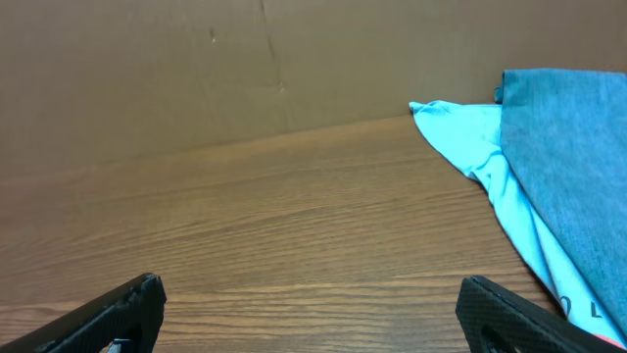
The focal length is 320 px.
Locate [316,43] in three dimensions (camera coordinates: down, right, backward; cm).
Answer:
(-23.0, 1.1, -55.6)

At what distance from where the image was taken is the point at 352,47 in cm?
55.6

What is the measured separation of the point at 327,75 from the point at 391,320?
440 millimetres

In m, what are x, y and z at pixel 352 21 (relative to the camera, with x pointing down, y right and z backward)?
(-0.260, 0.070, -0.536)

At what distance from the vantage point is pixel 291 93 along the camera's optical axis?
0.602 m

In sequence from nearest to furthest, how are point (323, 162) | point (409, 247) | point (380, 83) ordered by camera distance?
point (409, 247) → point (323, 162) → point (380, 83)

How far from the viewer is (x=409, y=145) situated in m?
0.502

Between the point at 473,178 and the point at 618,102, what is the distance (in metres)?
0.255

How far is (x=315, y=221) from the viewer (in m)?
0.392

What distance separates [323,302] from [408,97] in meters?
0.434

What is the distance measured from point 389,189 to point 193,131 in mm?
430

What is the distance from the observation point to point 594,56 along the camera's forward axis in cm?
54.0

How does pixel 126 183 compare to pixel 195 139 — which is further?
pixel 195 139

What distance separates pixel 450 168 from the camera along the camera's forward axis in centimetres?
43.1

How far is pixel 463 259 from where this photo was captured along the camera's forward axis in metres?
0.301

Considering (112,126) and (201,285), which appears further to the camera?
(112,126)

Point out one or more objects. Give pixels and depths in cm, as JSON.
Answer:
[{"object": "plain brown wall", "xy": [128, 79], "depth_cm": 60.4}]

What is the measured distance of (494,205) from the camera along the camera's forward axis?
34.5 cm
